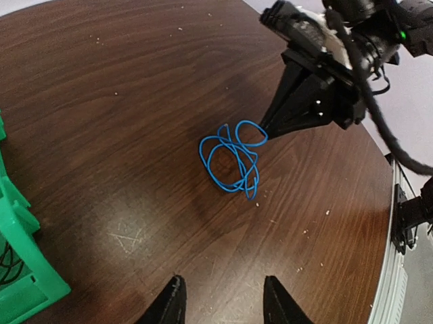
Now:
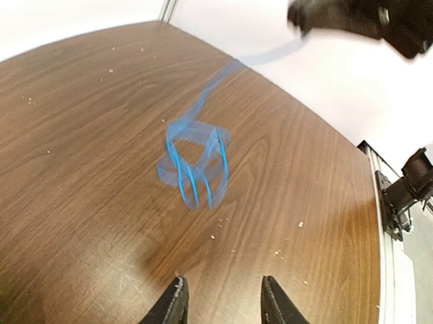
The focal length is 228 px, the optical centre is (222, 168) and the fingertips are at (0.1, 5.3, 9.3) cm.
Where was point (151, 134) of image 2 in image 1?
[215, 98]
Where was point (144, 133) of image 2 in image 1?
[209, 95]
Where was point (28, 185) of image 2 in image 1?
[92, 122]
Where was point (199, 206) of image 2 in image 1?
[250, 175]
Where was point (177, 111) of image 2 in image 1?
[240, 81]
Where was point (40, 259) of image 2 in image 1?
[97, 196]
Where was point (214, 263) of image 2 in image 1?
[255, 228]
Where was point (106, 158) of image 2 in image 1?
[173, 111]
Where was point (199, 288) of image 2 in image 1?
[239, 247]
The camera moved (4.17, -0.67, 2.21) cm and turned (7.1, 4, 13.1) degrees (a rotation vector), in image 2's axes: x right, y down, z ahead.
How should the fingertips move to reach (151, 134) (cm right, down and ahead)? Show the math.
Match in image 1: (215, 98)
Lens distortion: too large to triangulate
Depth by eye ≈ 26.3 cm
Right of the camera ≈ -8.5 cm
Down from the camera ≈ -4.1 cm
Offset = (right, down, depth) − fingertips = (-8.5, -4.1, 26.3) − (0.1, 5.3, 9.3) = (-8.6, -9.4, 17.0) cm
If I closed now, would that point be between the fingertips? no
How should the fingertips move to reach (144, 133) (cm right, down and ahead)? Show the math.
Match in image 1: (209, 95)
Lens distortion: too large to triangulate
Depth by eye ≈ 26.0 cm
Right of the camera ≈ -9.3 cm
Down from the camera ≈ -4.2 cm
Offset = (right, down, depth) − fingertips = (-9.3, -4.2, 26.0) − (0.1, 5.3, 9.3) = (-9.4, -9.5, 16.7) cm
If I closed now, would that point be between the fingertips? no
